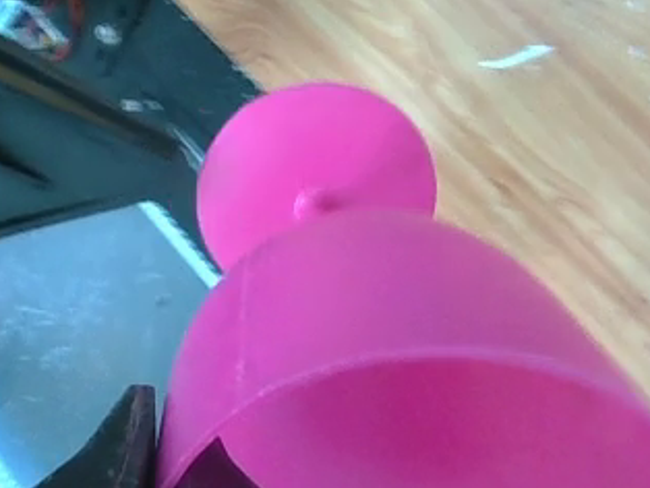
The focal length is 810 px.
I want to know how far the spot at pixel 195,249 is from the camera. Use cm. Reply in plain English. The camera is 55.7cm from the spot at pixel 195,249.
I want to know how far the spot at pixel 139,238 is from the camera. Use cm. Reply in plain English. The camera is 58.2cm from the spot at pixel 139,238.
I want to know how far the spot at pixel 497,267 is from the camera. Use cm. Reply in plain English. The camera is 12.4cm from the spot at pixel 497,267.
I want to know how far the spot at pixel 485,464 is from the camera. Use cm. Reply in plain English. The camera is 15.1cm from the spot at pixel 485,464.
I want to know how far the spot at pixel 141,3 is from the camera. Use cm. Reply in plain English. The camera is 54.3cm from the spot at pixel 141,3.
